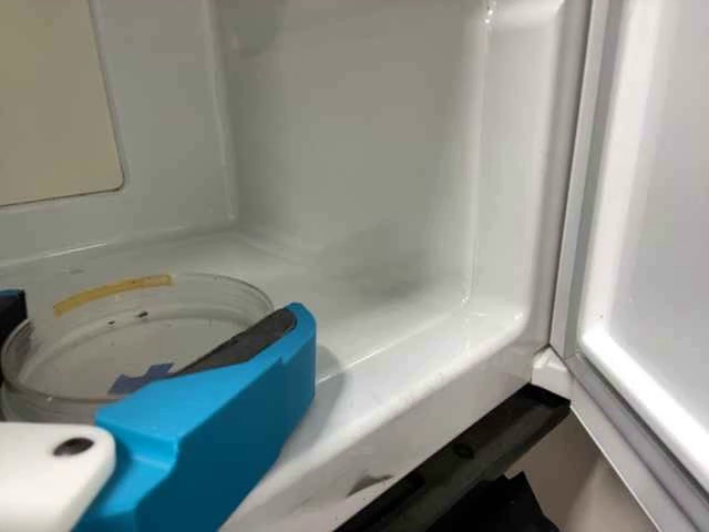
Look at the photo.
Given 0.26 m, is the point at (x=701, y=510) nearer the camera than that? Yes
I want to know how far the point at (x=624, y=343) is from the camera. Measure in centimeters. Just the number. 19.1
